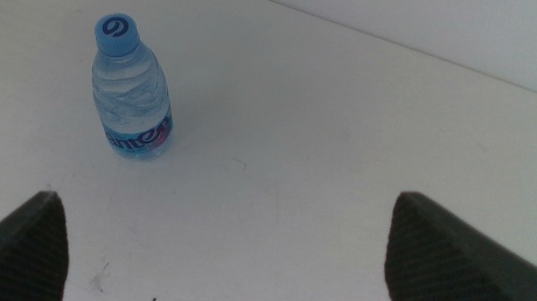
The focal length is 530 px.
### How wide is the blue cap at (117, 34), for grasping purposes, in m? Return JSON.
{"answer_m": 0.031}

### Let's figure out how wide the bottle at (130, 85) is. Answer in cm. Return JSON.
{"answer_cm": 6.1}

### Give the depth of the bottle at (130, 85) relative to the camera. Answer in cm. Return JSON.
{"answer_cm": 42.5}

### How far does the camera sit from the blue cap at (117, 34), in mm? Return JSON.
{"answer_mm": 392}

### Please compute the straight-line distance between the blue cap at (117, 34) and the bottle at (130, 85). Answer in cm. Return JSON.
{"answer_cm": 5.1}

